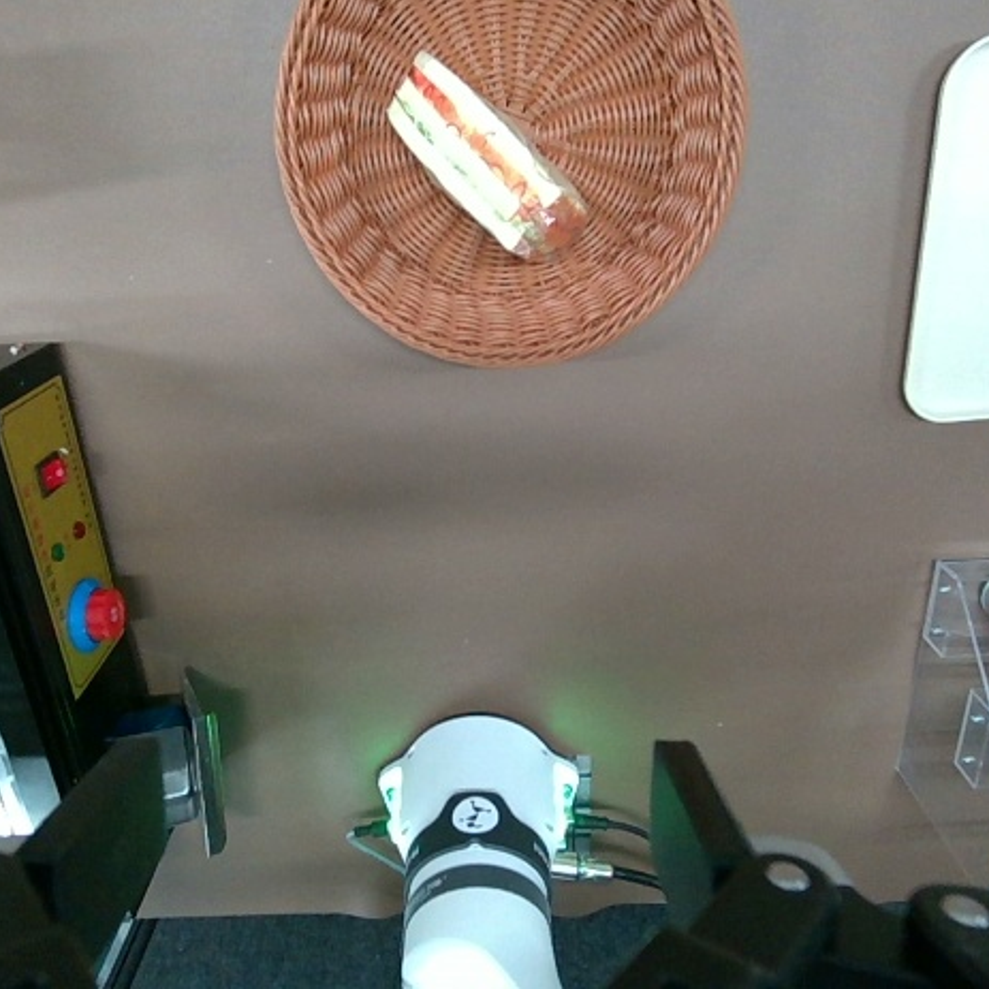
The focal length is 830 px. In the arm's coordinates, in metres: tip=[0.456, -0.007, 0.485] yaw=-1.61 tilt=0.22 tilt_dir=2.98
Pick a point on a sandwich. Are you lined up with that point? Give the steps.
Sandwich: at (481, 154)
Spot straight below the gripper: (472, 317)
Offset right in the image ≈ 0.008 m
Offset up in the image ≈ 0.107 m
Image right, in the arm's axes = (cos(yaw), sin(yaw)) = (cos(-1.61), sin(-1.61)) = (-0.039, -0.999)
Image up, in the arm's axes = (-sin(yaw), cos(yaw)) = (0.999, -0.039)
Move = offset right × image right + offset up × image up = 0.008 × (-0.039, -0.999) + 0.107 × (0.999, -0.039) = (0.107, -0.012) m
New position = tip + move = (0.456, -0.007) + (0.107, -0.012) = (0.563, -0.019) m
Distance to move = √(0.107² + (-0.012)²) = 0.108 m
Lined up (within 0.02 m)? 0.108 ≥ 0.02, so no
